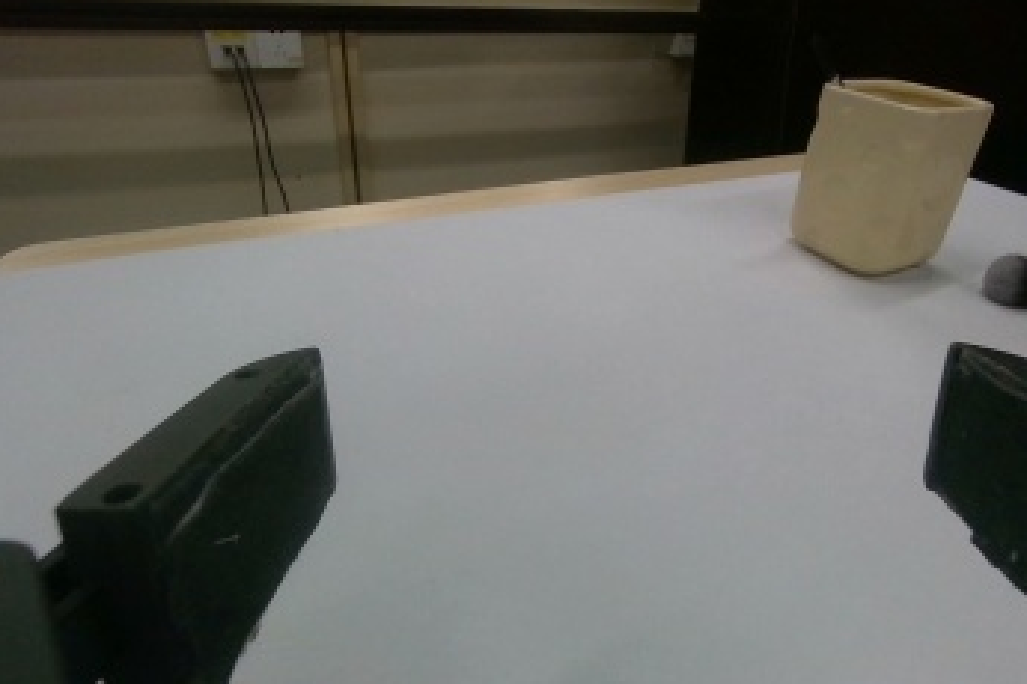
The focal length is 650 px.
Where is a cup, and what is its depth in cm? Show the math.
Pixel: (900, 129)
Edge pixels: (805, 156), (957, 196)
Size in the image = √((957 - 805)² + (196 - 156)²) = 157 px
Real size ≈ 9.6 cm
Distance = focal length × real size / size in the image = 650 × 9.6 / 157 = 39.7 cm
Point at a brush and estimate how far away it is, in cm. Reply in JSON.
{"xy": [1019, 284], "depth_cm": 38.8}
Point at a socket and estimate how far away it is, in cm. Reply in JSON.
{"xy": [275, 46], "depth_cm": 126.8}
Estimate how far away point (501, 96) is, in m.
1.582
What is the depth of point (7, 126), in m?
1.122
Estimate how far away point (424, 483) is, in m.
0.238
